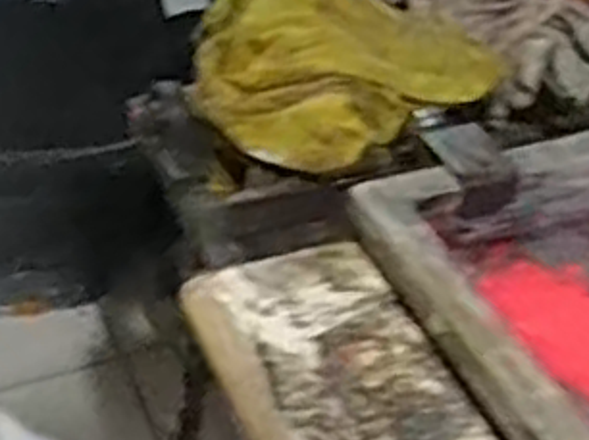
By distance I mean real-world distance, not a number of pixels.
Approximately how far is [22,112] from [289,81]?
72.8 cm

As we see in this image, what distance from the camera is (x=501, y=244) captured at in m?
0.95

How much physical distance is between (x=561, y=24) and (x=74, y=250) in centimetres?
92.7

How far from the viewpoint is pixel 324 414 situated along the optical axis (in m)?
0.83

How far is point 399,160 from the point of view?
0.99 metres

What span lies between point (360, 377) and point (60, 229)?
1.02 metres

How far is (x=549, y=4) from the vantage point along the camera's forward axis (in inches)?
46.04

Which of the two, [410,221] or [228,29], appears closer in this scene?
[410,221]

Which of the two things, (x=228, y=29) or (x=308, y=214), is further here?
(x=228, y=29)

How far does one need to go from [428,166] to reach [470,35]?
8.96 inches

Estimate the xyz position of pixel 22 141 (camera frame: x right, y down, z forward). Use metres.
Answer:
(-0.398, -0.116, 1.692)

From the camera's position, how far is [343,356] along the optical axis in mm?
874

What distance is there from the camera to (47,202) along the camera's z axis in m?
1.76

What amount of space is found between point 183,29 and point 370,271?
0.69m

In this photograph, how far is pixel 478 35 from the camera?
1147 mm

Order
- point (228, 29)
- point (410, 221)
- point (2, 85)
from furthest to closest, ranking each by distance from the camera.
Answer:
point (2, 85) > point (228, 29) > point (410, 221)

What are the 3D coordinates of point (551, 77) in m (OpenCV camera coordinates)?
(0.244, -0.135, 1.105)

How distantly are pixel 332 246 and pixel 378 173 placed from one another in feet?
0.24

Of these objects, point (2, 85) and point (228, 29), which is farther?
point (2, 85)

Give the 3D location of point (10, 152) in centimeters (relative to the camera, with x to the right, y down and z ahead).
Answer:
(-41.9, -9.9, 170.6)

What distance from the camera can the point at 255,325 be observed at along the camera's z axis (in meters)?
0.89

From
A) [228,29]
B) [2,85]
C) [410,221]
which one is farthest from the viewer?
[2,85]

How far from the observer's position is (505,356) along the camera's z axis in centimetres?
82.3
